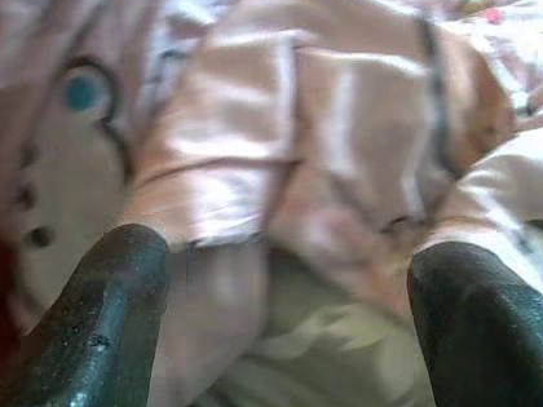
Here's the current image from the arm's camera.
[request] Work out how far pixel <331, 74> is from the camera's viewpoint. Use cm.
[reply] 33.6
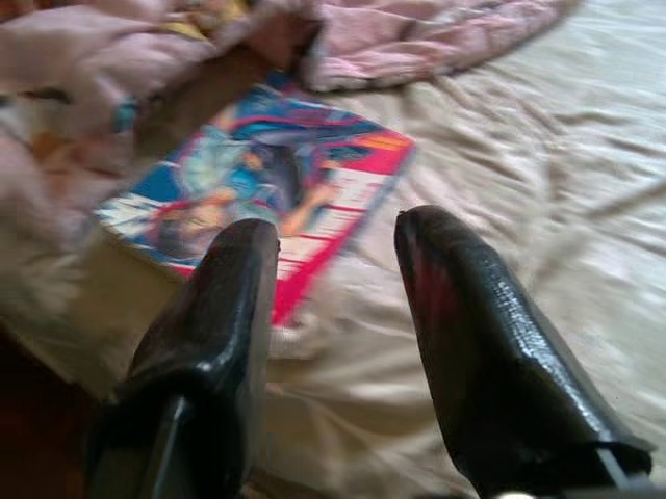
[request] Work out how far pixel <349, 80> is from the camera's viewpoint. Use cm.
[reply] 40.8
